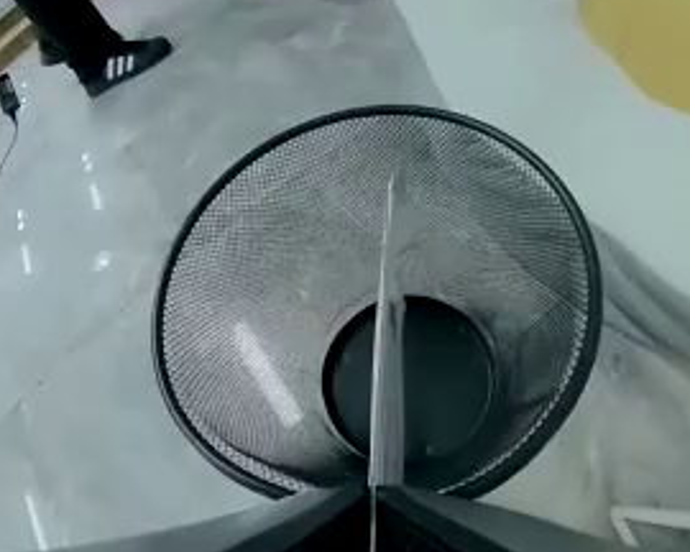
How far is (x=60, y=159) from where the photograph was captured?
86.3 centimetres

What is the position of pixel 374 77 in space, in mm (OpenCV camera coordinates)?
(50, -370, 682)

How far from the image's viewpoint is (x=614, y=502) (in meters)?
0.302

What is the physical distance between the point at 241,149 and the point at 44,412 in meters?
0.553

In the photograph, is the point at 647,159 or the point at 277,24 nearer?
the point at 647,159

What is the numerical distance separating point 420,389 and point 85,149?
0.944 metres

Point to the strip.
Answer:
[382,323]

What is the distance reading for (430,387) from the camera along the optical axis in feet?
1.320

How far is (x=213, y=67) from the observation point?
0.850 meters

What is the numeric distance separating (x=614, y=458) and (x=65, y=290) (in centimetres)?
86.7

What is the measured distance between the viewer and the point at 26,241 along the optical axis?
745 millimetres

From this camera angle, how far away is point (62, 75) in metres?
1.184

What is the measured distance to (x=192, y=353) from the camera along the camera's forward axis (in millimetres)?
217

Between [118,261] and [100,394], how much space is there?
0.227m

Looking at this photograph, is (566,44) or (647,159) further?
(566,44)

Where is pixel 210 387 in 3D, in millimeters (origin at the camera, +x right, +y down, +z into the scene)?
(-78, 63, 213)

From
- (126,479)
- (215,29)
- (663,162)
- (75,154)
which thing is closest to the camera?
(663,162)

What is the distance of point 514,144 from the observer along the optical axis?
0.653 feet
